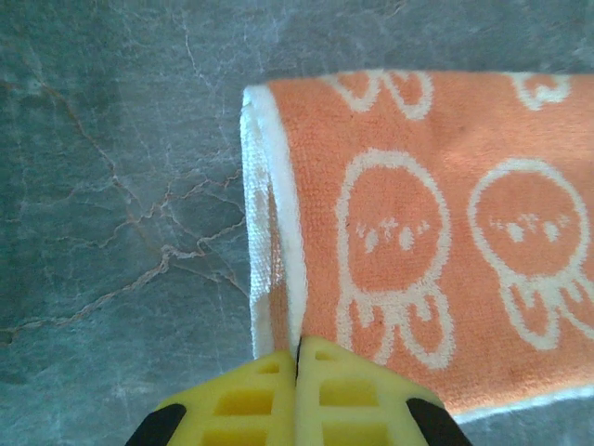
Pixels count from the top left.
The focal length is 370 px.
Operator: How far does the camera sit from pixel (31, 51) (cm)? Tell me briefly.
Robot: The depth of pixel (31, 51) is 11.2 cm.
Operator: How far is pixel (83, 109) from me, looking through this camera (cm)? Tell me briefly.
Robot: The depth of pixel (83, 109) is 11.6 cm.
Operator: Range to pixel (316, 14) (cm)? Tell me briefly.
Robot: The z-distance from the camera to pixel (316, 14) is 12.9 cm.
